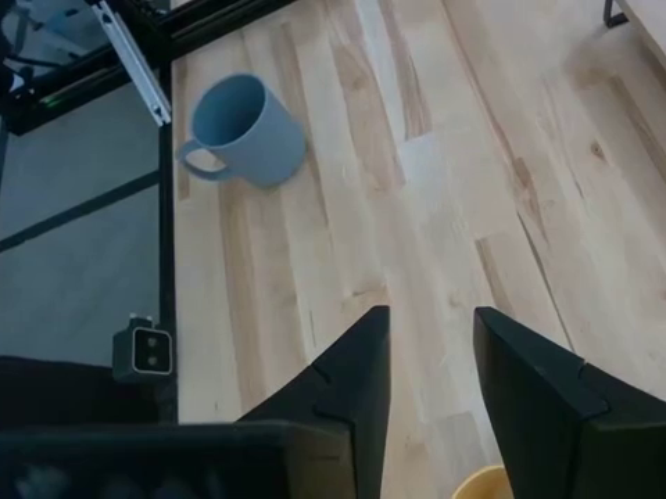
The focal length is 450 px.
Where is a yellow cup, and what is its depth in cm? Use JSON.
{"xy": [493, 480], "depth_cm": 28.5}
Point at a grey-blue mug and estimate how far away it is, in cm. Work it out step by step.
Location: (255, 161)
Edges: (194, 113), (303, 157)
Span in pixels = sqrt((303 - 194)**2 + (157 - 113)**2) = 118 px
True span ~ 11.3 cm
Distance from the camera = focal length * true span / span in pixels = 450 * 11.3 / 118 = 43.1 cm
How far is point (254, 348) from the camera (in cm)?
43.3
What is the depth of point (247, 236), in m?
0.48
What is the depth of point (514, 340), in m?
0.09
